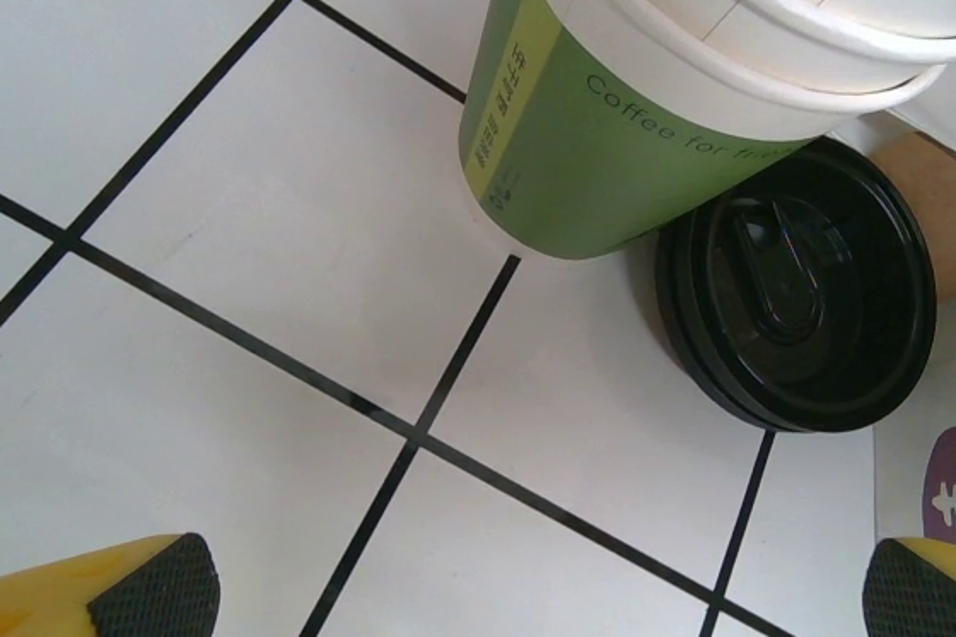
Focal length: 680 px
Distance between end-effector fingertips and the black lid at pixel [798, 292]?
=> 0.151 m
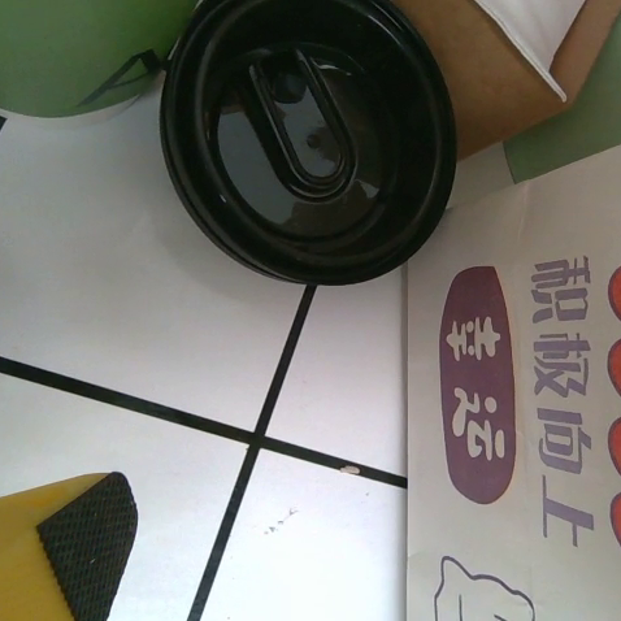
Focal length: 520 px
Distance between end-effector fingertips and the black lid at pixel [308, 121]?
=> 0.117 m
